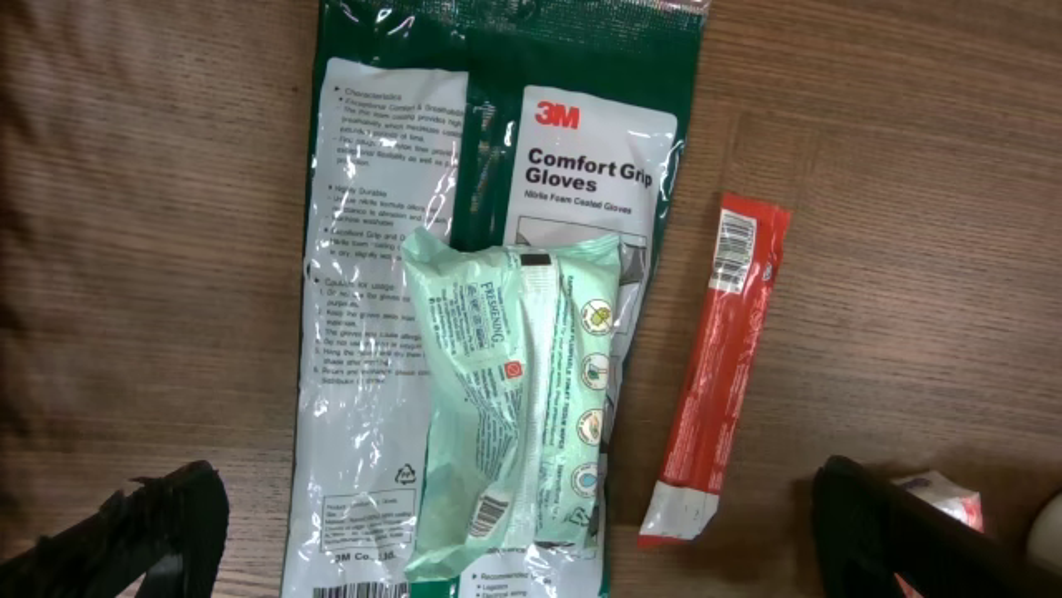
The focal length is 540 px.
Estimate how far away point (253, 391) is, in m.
0.212
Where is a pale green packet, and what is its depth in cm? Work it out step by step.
Pixel: (515, 304)
Edges: (511, 249), (514, 548)
Size in the image = √((514 - 511)² + (548 - 249)²) = 299 px
Actual size ≈ 10.9 cm
Distance from the camera = focal length · actual size / size in the image = 540 · 10.9 / 299 = 19.7 cm
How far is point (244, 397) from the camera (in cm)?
21.2
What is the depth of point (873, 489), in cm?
7.8
